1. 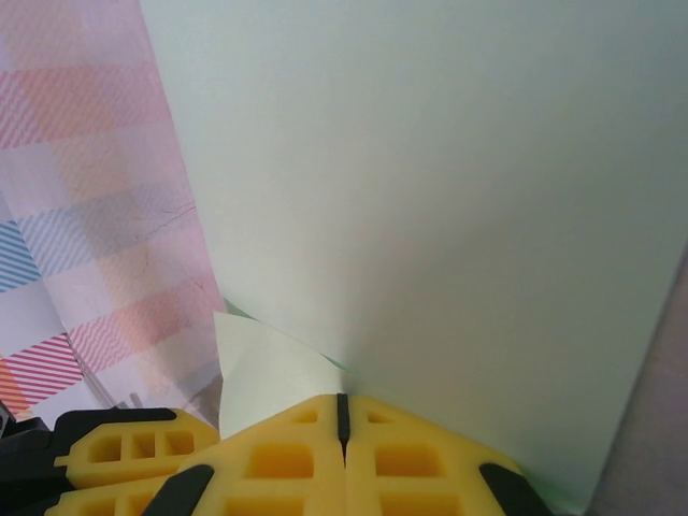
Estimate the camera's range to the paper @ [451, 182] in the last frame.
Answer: 2.2 inches
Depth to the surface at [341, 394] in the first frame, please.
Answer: 3.7 inches
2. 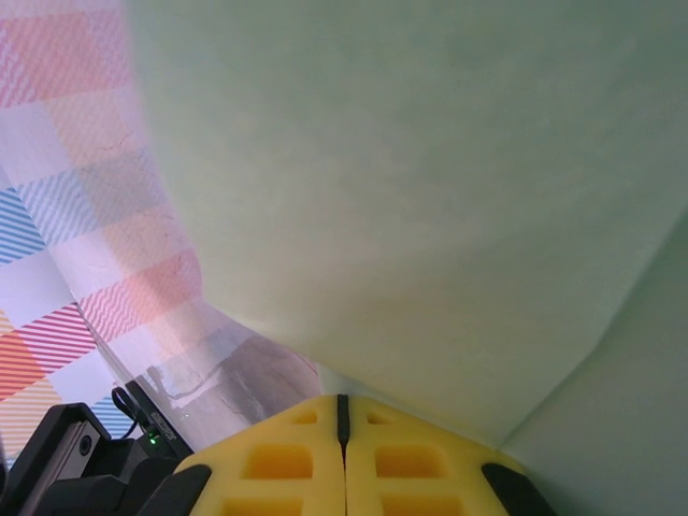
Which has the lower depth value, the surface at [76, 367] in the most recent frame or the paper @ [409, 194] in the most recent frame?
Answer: the paper @ [409, 194] in the most recent frame
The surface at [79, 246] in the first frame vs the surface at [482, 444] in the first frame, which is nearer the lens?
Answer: the surface at [482, 444] in the first frame
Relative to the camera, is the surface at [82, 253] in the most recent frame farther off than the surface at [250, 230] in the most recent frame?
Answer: yes
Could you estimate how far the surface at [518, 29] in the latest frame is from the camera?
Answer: 1.5 inches
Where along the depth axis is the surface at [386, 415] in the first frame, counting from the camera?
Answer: 3.1 inches
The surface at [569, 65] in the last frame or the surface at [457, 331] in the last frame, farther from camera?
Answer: the surface at [457, 331] in the last frame
